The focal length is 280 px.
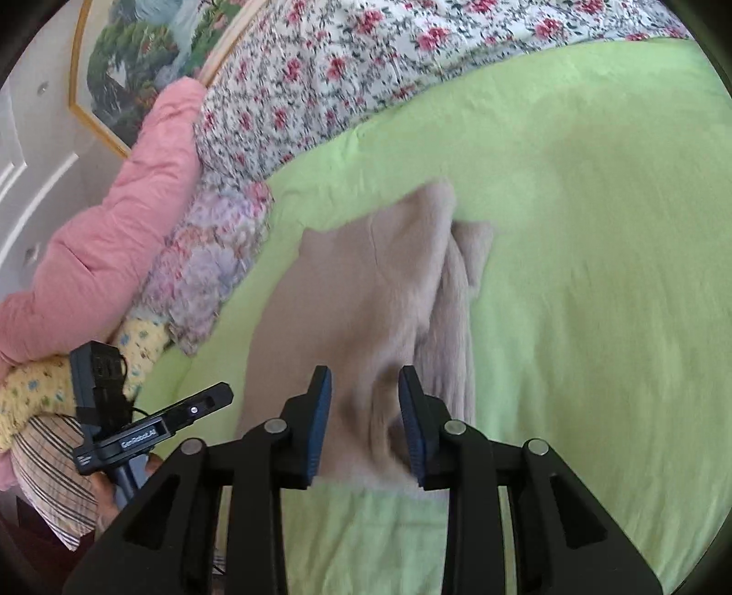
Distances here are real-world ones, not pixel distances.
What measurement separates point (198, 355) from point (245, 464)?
58.4 cm

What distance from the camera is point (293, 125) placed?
48.4cm

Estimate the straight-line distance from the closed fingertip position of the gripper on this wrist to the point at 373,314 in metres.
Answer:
0.067

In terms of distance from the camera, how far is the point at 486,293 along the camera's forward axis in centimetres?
21.0

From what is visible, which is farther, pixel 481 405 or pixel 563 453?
pixel 481 405

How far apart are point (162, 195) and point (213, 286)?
28.2 centimetres

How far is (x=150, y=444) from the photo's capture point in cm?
14.2

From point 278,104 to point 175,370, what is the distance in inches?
24.26

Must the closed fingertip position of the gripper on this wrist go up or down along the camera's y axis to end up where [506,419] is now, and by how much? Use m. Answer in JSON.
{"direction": "down", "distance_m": 0.037}

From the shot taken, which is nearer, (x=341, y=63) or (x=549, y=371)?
(x=549, y=371)

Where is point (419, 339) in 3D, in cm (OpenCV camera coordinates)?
(3.5, 2.3, 17.2)

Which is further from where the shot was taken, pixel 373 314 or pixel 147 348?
pixel 147 348

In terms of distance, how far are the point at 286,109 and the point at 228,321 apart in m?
0.448

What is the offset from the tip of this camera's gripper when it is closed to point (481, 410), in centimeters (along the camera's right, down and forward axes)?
(7.6, 3.4, 3.3)

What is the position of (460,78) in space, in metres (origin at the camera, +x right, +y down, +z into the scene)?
(0.148, -0.341, 0.309)

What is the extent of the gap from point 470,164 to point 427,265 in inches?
8.11

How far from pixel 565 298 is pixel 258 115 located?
0.617 m

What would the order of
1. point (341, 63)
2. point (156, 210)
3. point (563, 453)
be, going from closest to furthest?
1. point (563, 453)
2. point (341, 63)
3. point (156, 210)

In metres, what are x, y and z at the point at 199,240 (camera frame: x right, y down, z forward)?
(-0.392, -0.147, 0.579)

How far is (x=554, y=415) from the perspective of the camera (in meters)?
0.127

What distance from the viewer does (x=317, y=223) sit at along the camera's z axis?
1.615ft

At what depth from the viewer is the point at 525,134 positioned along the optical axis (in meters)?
0.256

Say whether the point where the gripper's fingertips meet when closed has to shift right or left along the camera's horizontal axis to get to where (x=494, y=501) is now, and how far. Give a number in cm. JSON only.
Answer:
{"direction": "right", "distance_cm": 3.0}

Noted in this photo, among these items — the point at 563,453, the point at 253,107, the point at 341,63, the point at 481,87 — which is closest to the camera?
the point at 563,453

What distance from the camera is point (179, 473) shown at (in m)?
0.053

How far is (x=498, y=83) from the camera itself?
0.895 ft

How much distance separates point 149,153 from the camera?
52.4 cm
